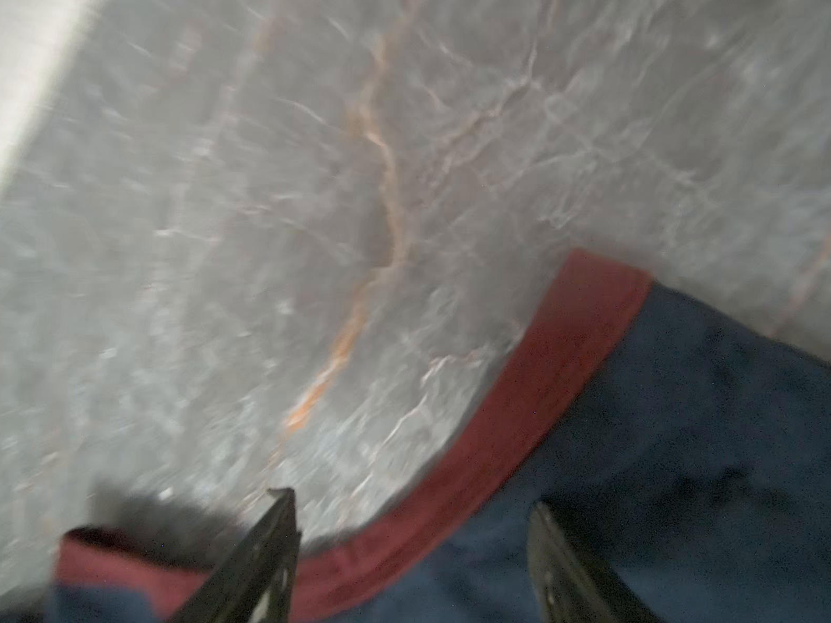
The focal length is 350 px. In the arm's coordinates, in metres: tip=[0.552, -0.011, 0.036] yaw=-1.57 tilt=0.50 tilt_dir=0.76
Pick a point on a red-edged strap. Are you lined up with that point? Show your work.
Red-edged strap: at (375, 564)
Going straight down, the gripper lands at: (431, 477)
Gap right in the image ≈ -0.019 m
Gap up in the image ≈ -0.033 m
Image right, in the arm's axes = (cos(yaw), sin(yaw)) = (cos(-1.57), sin(-1.57)) = (0.001, -1.000)
Image up, in the arm's axes = (-sin(yaw), cos(yaw)) = (1.000, 0.001)
Move = gap right × image right + gap up × image up = -0.019 × (0.001, -1.000) + (-0.033) × (1.000, 0.001) = (-0.033, 0.019) m
New position = tip + move = (0.552, -0.011) + (-0.033, 0.019) = (0.519, 0.008) m
Distance to move = √((-0.033)² + 0.019²) = 0.038 m
Lined up (within 0.02 m)? 0.038 ≥ 0.02, so no
